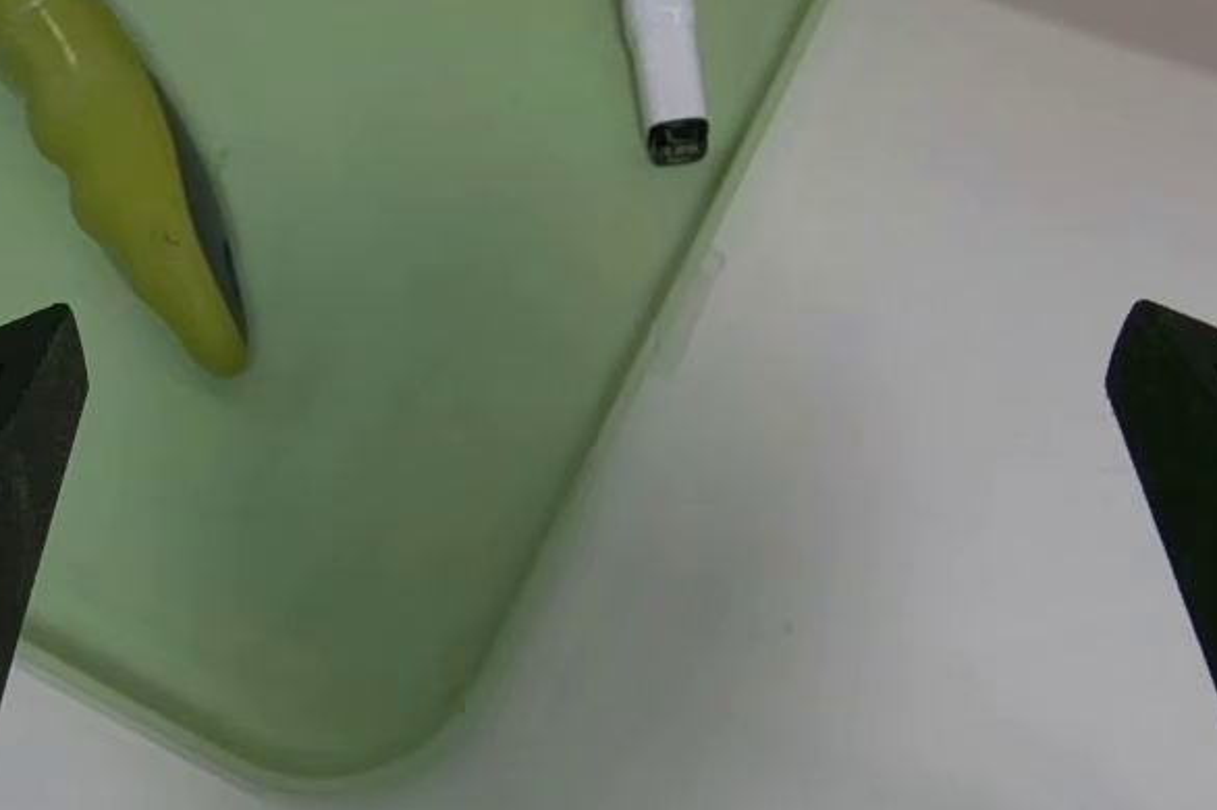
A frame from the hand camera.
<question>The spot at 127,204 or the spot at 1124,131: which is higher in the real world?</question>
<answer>spot at 127,204</answer>
